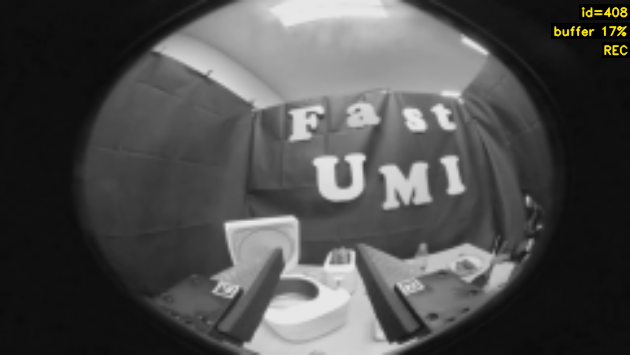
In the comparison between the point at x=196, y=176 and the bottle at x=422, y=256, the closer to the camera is the bottle at x=422, y=256.
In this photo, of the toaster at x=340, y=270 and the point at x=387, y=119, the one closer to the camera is the toaster at x=340, y=270.
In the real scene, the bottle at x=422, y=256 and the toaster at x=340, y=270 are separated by 33.9 centimetres, point to point.
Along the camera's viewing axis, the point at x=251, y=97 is 232.4 centimetres out.
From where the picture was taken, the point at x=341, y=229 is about 90.5 centimetres away.
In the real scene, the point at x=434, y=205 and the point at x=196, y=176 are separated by 145.1 centimetres, point to point.
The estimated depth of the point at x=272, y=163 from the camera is 111.1 centimetres.
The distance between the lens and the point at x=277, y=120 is 119.9 centimetres.
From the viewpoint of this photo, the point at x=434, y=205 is 77.8 centimetres away.
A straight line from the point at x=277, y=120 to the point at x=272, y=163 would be 43.2 centimetres long.
